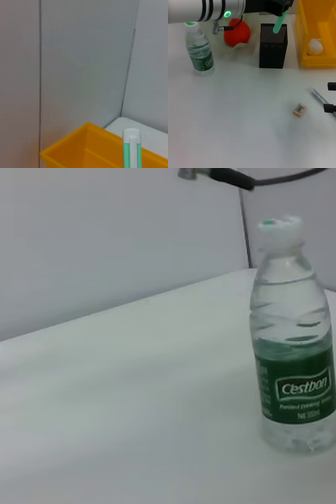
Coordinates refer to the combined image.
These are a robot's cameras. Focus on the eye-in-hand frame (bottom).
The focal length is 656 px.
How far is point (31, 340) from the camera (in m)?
0.88
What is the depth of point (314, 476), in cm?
48.6
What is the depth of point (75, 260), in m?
0.92
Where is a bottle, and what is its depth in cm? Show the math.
Pixel: (292, 354)
Opposite edges: (281, 219), (302, 452)
Apparent size = sqrt((302 - 281)^2 + (452 - 219)^2) = 234 px
Real size: about 17.8 cm
Distance from the camera = focal length * real size / apparent size = 656 * 17.8 / 234 = 49.9 cm
